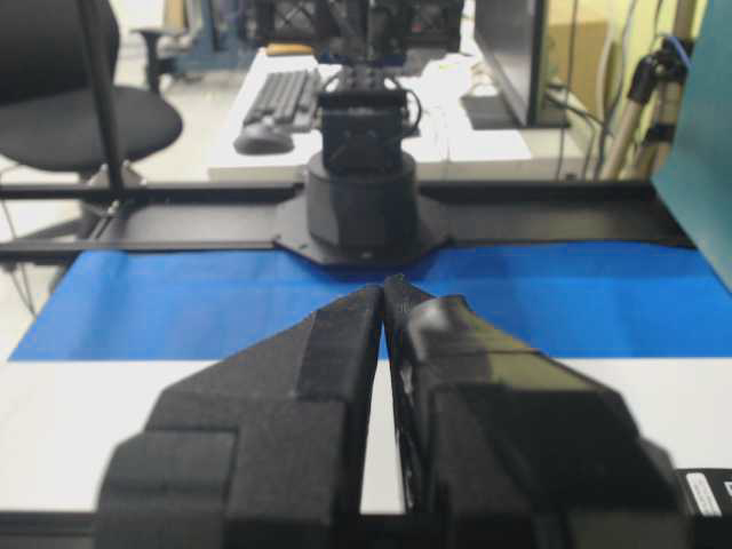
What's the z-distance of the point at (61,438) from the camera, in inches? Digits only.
17.5
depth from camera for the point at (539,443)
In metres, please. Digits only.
0.080
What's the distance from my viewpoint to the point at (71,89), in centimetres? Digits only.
222.0
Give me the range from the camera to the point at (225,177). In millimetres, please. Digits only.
1179
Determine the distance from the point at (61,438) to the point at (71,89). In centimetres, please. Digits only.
202.1
